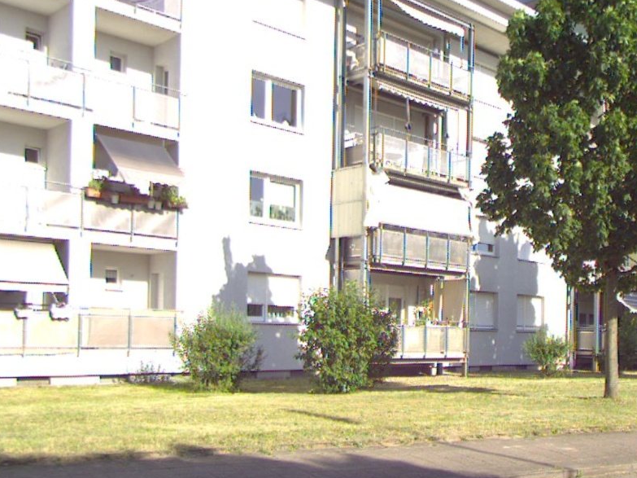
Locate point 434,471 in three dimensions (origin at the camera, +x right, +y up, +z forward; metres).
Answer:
(1.14, -2.18, 7.61)

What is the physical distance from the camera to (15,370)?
18.9 meters

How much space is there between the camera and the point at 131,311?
2057cm

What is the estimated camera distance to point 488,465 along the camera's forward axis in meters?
7.97

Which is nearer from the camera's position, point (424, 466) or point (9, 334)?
point (424, 466)

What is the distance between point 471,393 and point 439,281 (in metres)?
13.0

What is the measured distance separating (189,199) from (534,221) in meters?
10.5

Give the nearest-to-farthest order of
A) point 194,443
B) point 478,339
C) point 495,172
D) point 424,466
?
point 424,466 < point 194,443 < point 495,172 < point 478,339

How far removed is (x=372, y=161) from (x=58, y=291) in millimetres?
9725

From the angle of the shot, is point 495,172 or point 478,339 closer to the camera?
point 495,172

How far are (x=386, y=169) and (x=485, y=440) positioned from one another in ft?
53.8

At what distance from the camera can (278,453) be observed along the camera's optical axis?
8.17 metres

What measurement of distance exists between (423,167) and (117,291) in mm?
11556

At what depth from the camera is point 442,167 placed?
86.0ft

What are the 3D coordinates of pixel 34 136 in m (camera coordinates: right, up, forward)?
(-7.00, 2.38, 20.93)

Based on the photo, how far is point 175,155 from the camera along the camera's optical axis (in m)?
21.8

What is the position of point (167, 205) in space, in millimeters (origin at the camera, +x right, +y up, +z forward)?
(-3885, 789, 21446)

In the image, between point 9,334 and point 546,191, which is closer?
point 546,191

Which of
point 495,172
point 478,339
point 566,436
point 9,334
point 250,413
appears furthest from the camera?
point 478,339

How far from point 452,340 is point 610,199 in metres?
12.9

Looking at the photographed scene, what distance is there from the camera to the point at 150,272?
74.3ft

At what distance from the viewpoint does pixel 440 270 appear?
28375mm

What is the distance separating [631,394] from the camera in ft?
48.1
